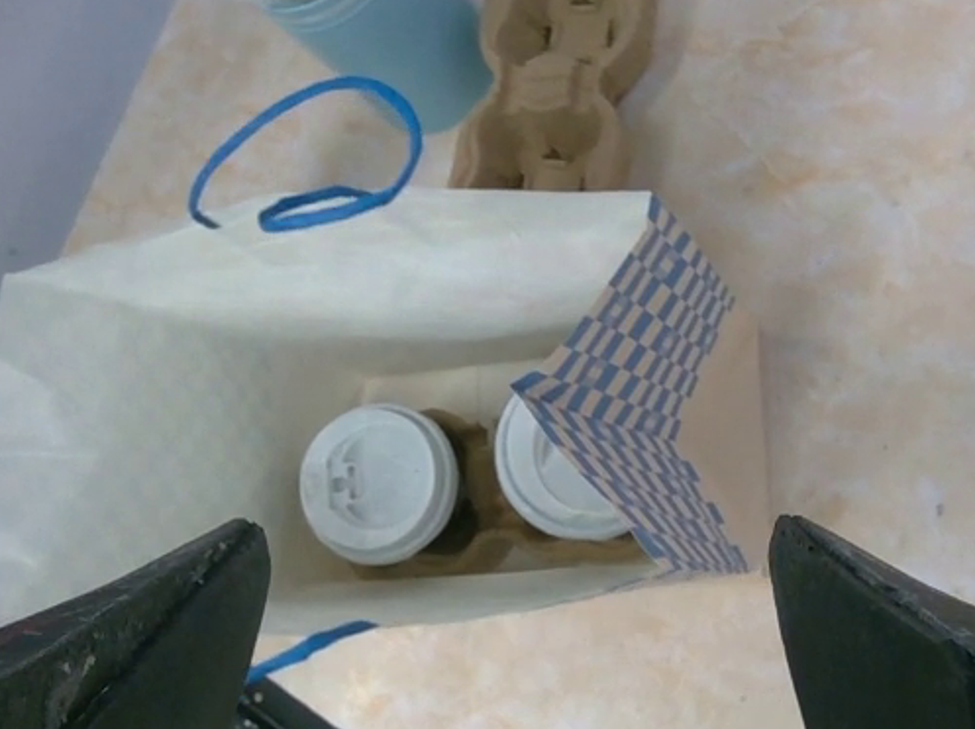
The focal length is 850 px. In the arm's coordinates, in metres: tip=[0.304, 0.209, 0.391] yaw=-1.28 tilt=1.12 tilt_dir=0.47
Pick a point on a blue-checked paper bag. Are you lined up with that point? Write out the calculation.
Blue-checked paper bag: at (640, 394)
Going straight down, the gripper lands at: (655, 565)
Offset right in the picture ≈ -0.023 m
Offset up in the picture ≈ 0.076 m
Picture right, in the arm's axes = (cos(yaw), sin(yaw)) = (cos(-1.28), sin(-1.28)) = (0.287, -0.958)
Picture up, in the arm's axes = (-sin(yaw), cos(yaw)) = (0.958, 0.287)
Move = offset right × picture right + offset up × picture up = -0.023 × (0.287, -0.958) + 0.076 × (0.958, 0.287) = (0.066, 0.044) m
New position = tip + move = (0.304, 0.209) + (0.066, 0.044) = (0.370, 0.253) m
Length of the move = √(0.066² + 0.044²) = 0.079 m
Lined up (within 0.02 m)? 0.079 ≥ 0.02, so no
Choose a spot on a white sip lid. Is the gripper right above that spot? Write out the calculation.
White sip lid: at (381, 471)
Going straight down, the gripper lands at: (655, 565)
Offset right in the picture ≈ -0.183 m
Offset up in the picture ≈ 0.061 m
Picture right, in the arm's axes = (cos(yaw), sin(yaw)) = (cos(-1.28), sin(-1.28)) = (0.287, -0.958)
Picture up, in the arm's axes = (-sin(yaw), cos(yaw)) = (0.958, 0.287)
Move = offset right × picture right + offset up × picture up = -0.183 × (0.287, -0.958) + 0.061 × (0.958, 0.287) = (0.006, 0.193) m
New position = tip + move = (0.304, 0.209) + (0.006, 0.193) = (0.310, 0.402) m
Length of the move = √(0.006² + 0.193²) = 0.193 m
Lined up (within 0.02 m)? 0.193 ≥ 0.02, so no
